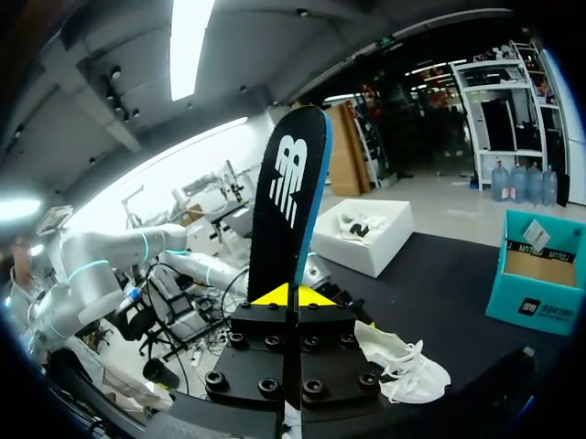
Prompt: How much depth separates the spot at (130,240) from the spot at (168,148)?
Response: 3.4 m

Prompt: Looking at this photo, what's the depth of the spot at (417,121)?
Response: 3.0 m

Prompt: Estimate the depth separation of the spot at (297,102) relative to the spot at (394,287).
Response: 3.9 m

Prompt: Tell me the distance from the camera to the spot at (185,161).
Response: 4.0 m

